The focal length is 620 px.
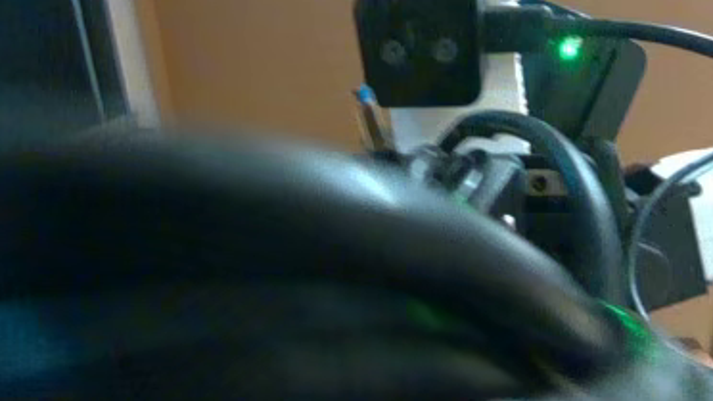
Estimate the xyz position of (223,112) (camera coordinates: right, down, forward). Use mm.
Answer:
(-195, -129, 956)

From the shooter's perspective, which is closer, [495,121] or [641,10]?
[495,121]

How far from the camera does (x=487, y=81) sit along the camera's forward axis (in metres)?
0.22

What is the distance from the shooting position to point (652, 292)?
288 millimetres

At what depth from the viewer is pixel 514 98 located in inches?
8.96

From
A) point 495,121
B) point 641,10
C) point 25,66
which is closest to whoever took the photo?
point 495,121

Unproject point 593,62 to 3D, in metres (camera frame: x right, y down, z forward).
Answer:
(0.109, -0.063, 0.283)

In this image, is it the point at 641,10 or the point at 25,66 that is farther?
the point at 641,10

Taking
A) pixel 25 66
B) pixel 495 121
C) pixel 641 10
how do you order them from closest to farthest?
pixel 495 121 → pixel 25 66 → pixel 641 10

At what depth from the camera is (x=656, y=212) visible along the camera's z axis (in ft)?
0.95

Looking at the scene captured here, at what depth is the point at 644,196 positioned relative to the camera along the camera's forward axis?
0.30m

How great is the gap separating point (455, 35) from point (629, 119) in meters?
0.77

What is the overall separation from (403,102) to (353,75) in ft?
2.28

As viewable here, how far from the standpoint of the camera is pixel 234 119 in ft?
3.14

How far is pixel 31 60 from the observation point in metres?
0.78

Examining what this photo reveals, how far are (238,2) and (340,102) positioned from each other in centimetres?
19.3

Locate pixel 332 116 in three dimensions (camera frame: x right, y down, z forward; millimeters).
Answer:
(-33, -122, 932)

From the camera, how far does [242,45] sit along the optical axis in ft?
3.02

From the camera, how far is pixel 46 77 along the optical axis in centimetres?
80.8

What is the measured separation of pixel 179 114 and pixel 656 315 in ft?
2.64

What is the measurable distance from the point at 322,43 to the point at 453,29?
2.343 ft

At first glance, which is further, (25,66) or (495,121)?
(25,66)

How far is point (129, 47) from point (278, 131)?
9.56 inches
